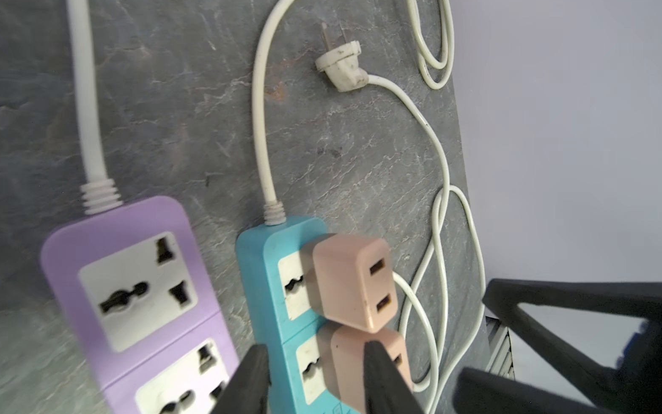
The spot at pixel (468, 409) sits 9.9 centimetres from the camera.
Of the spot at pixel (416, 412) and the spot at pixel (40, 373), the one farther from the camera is the spot at pixel (40, 373).
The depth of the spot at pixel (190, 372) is 12.2 centimetres.
